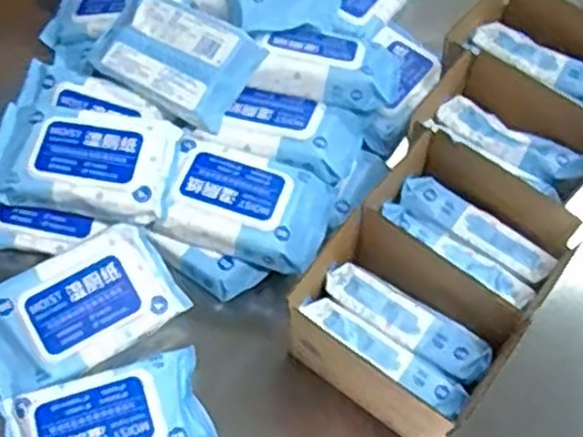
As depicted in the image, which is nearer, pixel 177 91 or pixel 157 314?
pixel 157 314

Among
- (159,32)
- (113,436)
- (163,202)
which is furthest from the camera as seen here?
(159,32)

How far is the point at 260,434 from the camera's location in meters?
0.72

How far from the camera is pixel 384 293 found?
2.199 ft

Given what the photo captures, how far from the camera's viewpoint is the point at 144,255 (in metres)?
0.74

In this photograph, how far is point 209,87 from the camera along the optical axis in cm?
78.3

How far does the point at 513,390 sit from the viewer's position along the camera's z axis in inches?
29.79

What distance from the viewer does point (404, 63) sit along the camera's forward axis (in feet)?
3.00

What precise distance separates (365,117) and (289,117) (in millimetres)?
88

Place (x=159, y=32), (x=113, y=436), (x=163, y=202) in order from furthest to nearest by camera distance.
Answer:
(x=159, y=32) > (x=163, y=202) > (x=113, y=436)

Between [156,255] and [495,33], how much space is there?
0.44 m

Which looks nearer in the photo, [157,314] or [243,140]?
[157,314]

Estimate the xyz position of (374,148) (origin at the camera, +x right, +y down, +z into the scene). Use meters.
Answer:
(0.094, -0.080, 0.868)

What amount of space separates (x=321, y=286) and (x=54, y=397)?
0.26m

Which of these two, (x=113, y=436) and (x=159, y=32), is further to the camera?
(x=159, y=32)

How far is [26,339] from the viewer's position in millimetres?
701

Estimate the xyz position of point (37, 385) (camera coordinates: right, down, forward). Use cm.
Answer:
(-23.2, 15.3, 69.3)

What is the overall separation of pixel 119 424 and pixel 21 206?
239mm

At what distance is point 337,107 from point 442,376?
1.074 ft

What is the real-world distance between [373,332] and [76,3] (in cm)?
55.4

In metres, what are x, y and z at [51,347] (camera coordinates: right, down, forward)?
(-0.219, 0.118, 0.693)

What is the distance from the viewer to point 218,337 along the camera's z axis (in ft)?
2.55

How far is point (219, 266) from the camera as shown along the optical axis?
767mm
